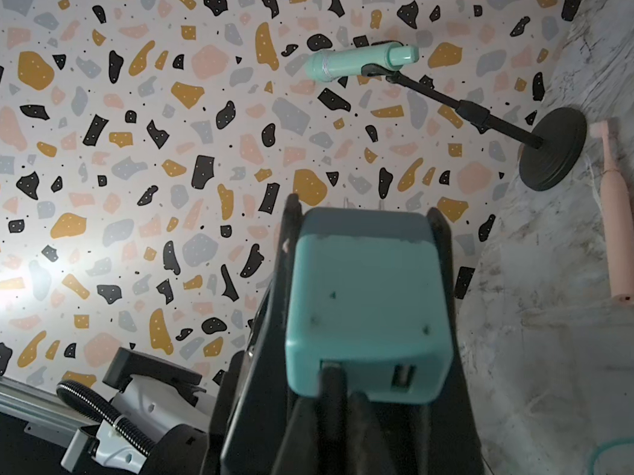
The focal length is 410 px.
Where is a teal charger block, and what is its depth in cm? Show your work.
Location: (367, 320)
Endpoints: (290, 300), (446, 310)
Size in pixels = sqrt((446 - 290)^2 + (310 - 300)^2) = 156 px
Real size: about 4.0 cm
Distance = focal length * real size / size in pixels = 410 * 4.0 / 156 = 10.5 cm
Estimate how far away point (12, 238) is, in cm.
68.8
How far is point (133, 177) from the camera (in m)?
0.697
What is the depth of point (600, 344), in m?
0.382
